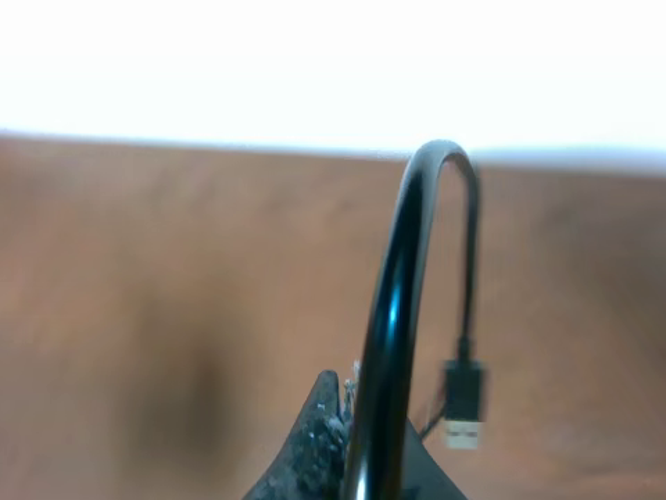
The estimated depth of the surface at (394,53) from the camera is 18 inches.
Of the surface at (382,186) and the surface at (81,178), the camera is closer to the surface at (382,186).
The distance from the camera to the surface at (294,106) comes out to 22 inches.
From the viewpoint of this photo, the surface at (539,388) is 16 inches away.
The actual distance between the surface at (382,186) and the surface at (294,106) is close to 6 inches.
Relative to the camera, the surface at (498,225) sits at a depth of 20 inches.
